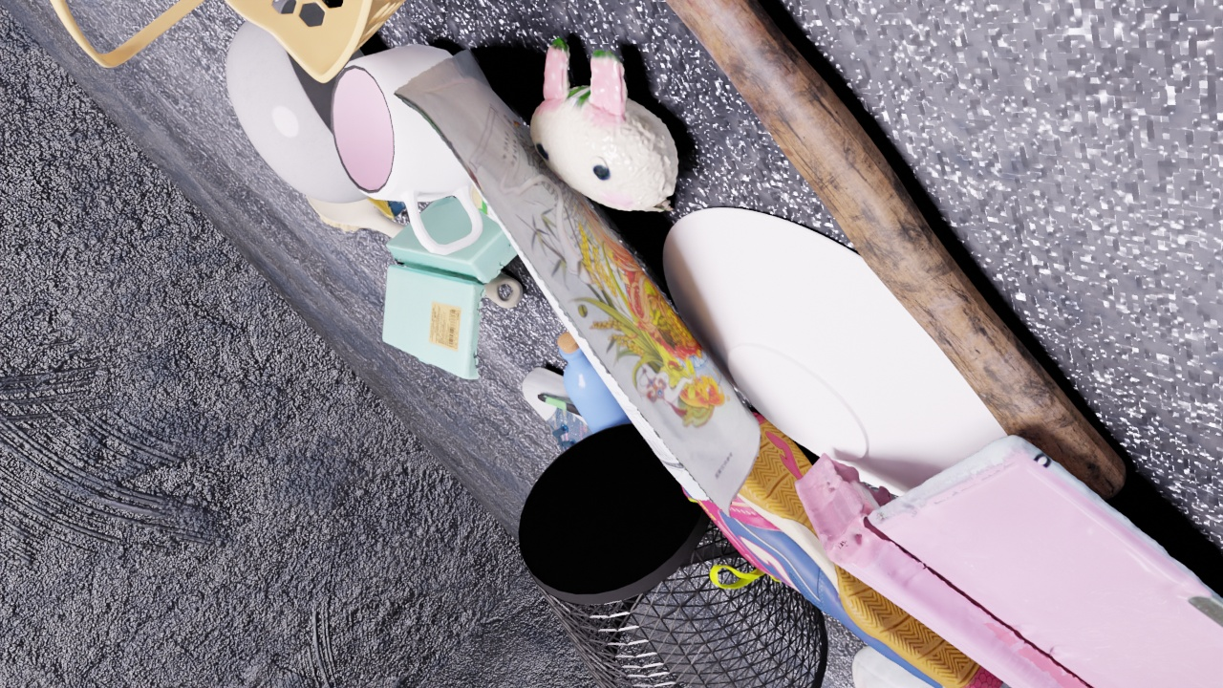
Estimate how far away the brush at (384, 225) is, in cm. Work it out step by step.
Opposite edges: (306, 197), (521, 299)
Real size across the line of sight: about 22.3 cm
Apparent size = sqrt((521 - 306)^2 + (299 - 197)^2) = 238 px
Focal length: about 880 px
Distance = focal length * real size / apparent size = 880 * 22.3 / 238 = 82.5 cm
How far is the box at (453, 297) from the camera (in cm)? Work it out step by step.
Opposite edges: (456, 199), (408, 354)
Real size across the line of sight: about 12.2 cm
Apparent size = sqrt((456 - 408)^2 + (354 - 199)^2) = 162 px
Distance = focal length * real size / apparent size = 880 * 12.2 / 162 = 66.3 cm
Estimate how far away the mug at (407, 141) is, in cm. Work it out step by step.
Opposite edges: (393, 48), (433, 253)
Real size across the line of sight: about 12.3 cm
Apparent size = sqrt((433 - 393)^2 + (253 - 48)^2) = 209 px
Distance = focal length * real size / apparent size = 880 * 12.3 / 209 = 51.8 cm
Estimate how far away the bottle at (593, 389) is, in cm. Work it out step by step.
Opposite edges: (558, 337), (617, 426)
Real size across the line of sight: about 9.2 cm
Apparent size = sqrt((617 - 558)^2 + (426 - 337)^2) = 107 px
Distance = focal length * real size / apparent size = 880 * 9.2 / 107 = 75.7 cm
